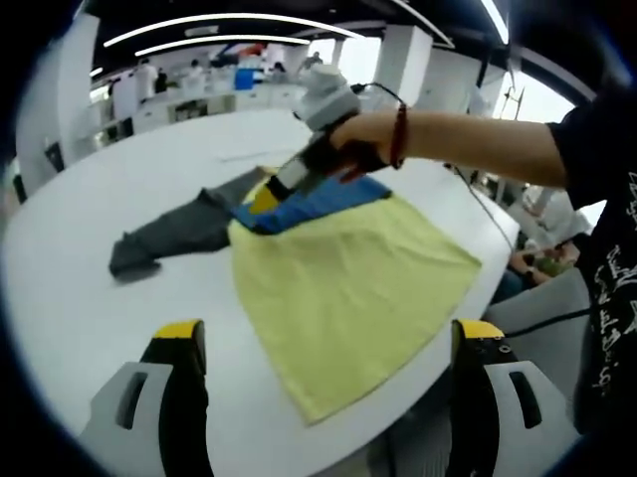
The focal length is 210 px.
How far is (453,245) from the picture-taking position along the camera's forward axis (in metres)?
0.345

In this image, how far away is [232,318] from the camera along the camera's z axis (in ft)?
0.642

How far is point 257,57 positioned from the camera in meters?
4.107

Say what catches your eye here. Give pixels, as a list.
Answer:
- round white table (90,298)

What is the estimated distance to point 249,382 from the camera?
0.150 m

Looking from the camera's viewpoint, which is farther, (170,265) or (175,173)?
(175,173)

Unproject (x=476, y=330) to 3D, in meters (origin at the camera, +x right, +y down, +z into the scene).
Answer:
(0.080, 0.053, 0.083)

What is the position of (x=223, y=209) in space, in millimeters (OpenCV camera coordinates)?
(-170, -38, 318)

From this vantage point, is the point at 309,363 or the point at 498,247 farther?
the point at 498,247

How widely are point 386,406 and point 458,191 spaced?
1.995 feet

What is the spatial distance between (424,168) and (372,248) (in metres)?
0.473

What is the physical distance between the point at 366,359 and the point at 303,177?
8.23 inches

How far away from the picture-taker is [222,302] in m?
0.206

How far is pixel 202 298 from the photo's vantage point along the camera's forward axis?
20.4 centimetres

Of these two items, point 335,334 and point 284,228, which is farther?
point 284,228

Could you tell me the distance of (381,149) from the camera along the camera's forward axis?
21.9cm

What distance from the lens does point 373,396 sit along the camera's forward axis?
15.6cm

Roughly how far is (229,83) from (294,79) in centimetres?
230.6
